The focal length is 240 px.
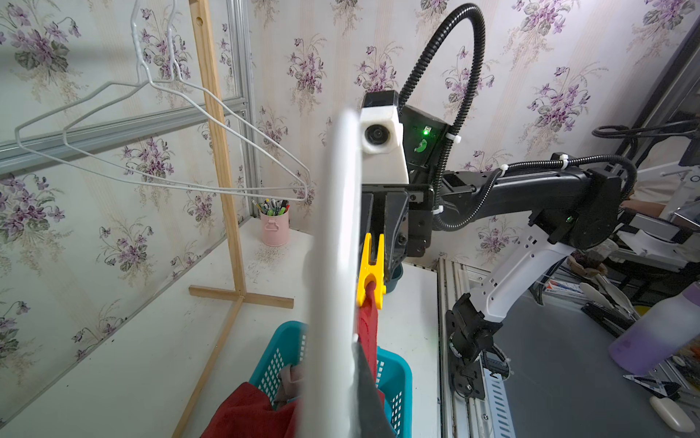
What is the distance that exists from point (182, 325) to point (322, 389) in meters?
0.656

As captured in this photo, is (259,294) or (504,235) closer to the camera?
(259,294)

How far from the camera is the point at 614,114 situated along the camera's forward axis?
0.566 m

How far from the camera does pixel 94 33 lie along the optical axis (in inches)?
17.23

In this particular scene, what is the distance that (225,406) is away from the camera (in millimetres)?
358

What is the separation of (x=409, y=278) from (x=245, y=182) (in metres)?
0.678

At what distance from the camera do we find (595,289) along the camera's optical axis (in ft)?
2.616

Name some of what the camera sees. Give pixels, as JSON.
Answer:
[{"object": "blurred white bar", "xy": [332, 265]}]

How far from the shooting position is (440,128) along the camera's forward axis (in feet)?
0.721

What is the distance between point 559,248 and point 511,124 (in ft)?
1.213

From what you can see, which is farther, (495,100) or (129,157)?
(495,100)

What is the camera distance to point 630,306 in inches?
29.34

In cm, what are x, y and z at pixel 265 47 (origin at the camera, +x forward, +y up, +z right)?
(73.1, 46.8, -23.9)

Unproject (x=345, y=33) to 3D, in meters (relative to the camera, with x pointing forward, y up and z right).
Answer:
(0.656, 0.456, 0.000)

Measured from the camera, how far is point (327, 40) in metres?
0.677

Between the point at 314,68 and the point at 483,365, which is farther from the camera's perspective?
the point at 314,68

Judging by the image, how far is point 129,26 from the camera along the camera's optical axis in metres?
0.485

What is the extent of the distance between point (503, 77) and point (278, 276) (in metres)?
0.768
